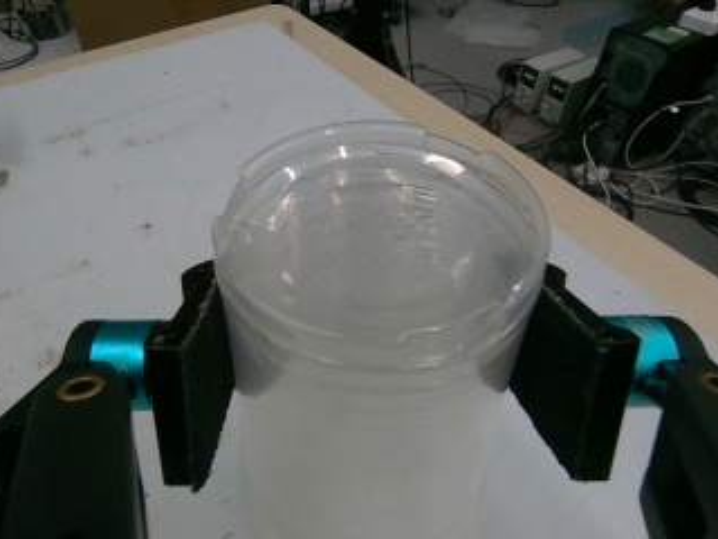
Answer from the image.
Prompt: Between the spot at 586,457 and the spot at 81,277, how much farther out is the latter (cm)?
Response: 23.1

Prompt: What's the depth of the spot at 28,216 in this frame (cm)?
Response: 35.0

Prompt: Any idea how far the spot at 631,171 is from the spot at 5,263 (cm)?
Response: 159.1

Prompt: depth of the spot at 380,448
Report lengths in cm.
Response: 8.5

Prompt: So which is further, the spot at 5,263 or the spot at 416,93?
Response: spot at 416,93

